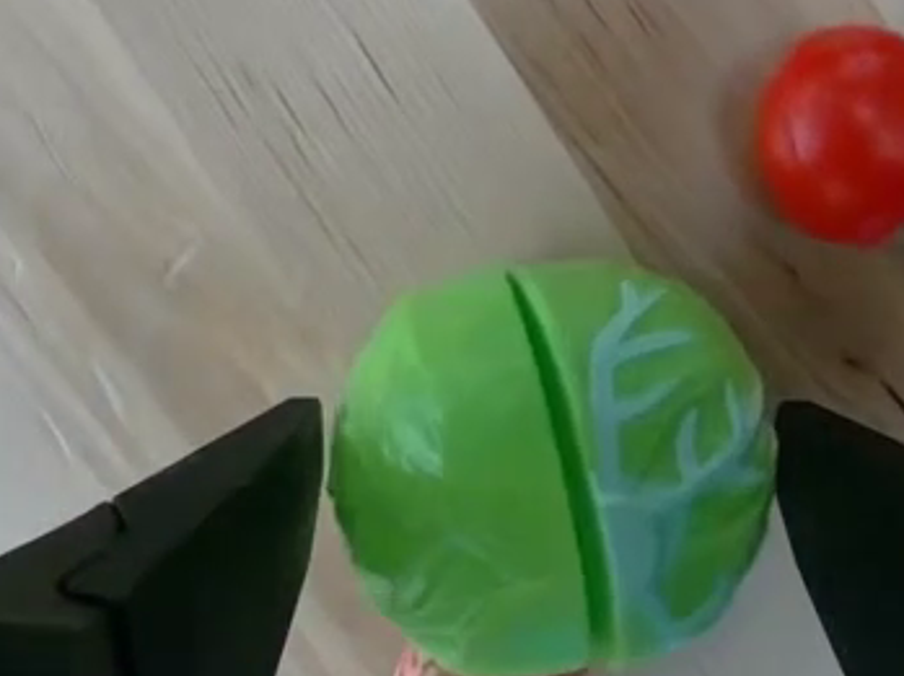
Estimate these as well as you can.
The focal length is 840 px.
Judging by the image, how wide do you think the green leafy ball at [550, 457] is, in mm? 48 millimeters.
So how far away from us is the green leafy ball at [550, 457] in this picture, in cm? 8.5 centimeters.
